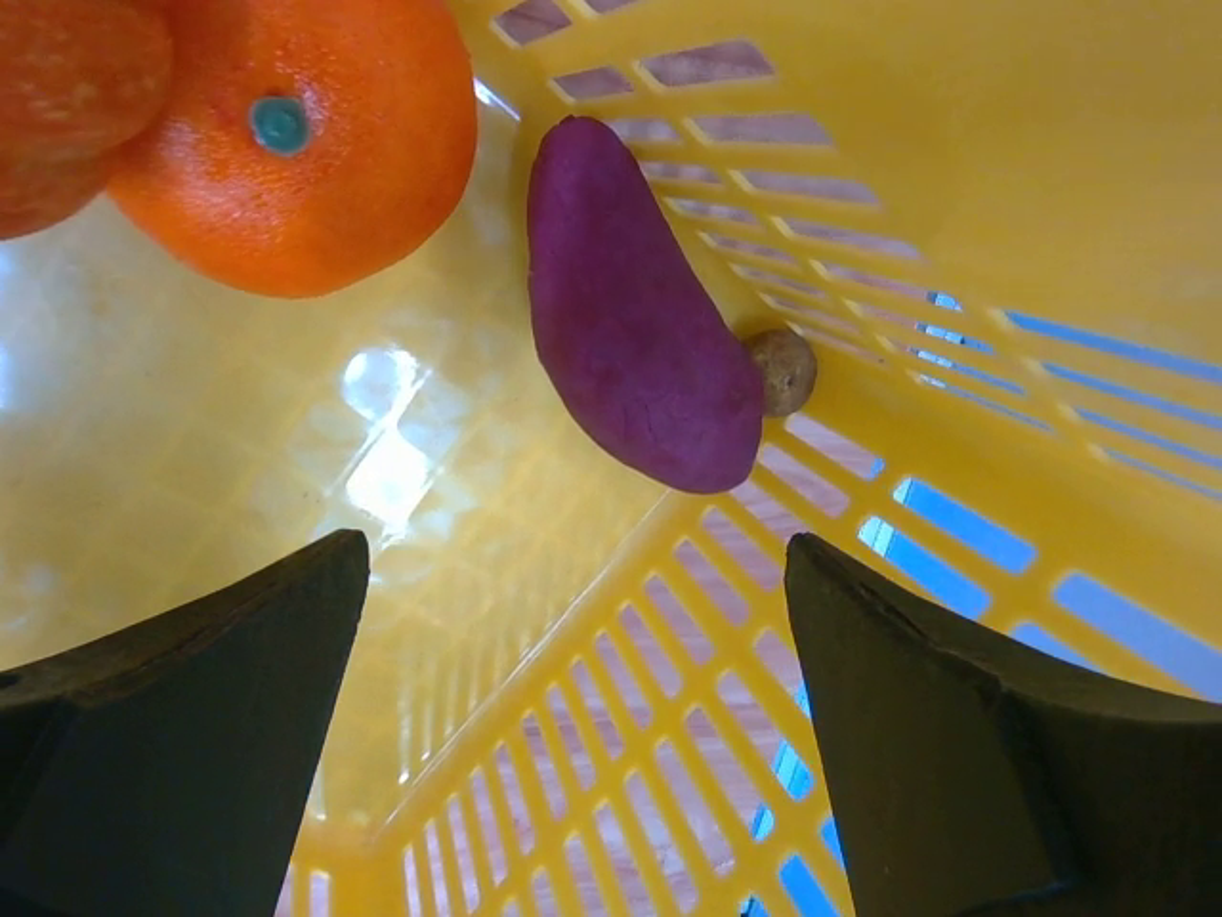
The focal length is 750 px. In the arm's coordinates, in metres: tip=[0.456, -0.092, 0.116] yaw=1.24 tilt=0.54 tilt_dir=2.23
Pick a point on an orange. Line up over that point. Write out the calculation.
Orange: pixel (296, 134)
Spot straight below the gripper: (492, 405)
Gap right in the picture ≈ -0.042 m
Gap up in the picture ≈ 0.076 m
Picture right, in the arm's axes = (cos(yaw), sin(yaw)) = (cos(1.24), sin(1.24)) = (0.325, 0.946)
Picture up, in the arm's axes = (-sin(yaw), cos(yaw)) = (-0.946, 0.325)
Move = gap right × picture right + gap up × picture up = -0.042 × (0.325, 0.946) + 0.076 × (-0.946, 0.325) = (-0.086, -0.015) m
New position = tip + move = (0.456, -0.092) + (-0.086, -0.015) = (0.370, -0.107) m
Length of the move = √((-0.086)² + (-0.015)²) = 0.087 m
Lined up before the move (within 0.02 m)? 0.087 ≥ 0.02, so no
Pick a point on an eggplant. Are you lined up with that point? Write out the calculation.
Eggplant: pixel (640, 316)
Spot straight below the gripper: (492, 405)
Gap right in the picture ≈ 0.030 m
Gap up in the picture ≈ 0.036 m
Picture right, in the arm's axes = (cos(yaw), sin(yaw)) = (cos(1.24), sin(1.24)) = (0.325, 0.946)
Picture up, in the arm's axes = (-sin(yaw), cos(yaw)) = (-0.946, 0.325)
Move = gap right × picture right + gap up × picture up = 0.030 × (0.325, 0.946) + 0.036 × (-0.946, 0.325) = (-0.024, 0.040) m
New position = tip + move = (0.456, -0.092) + (-0.024, 0.040) = (0.432, -0.052) m
Length of the move = √((-0.024)² + 0.040²) = 0.047 m
Lined up (within 0.02 m)? 0.047 ≥ 0.02, so no
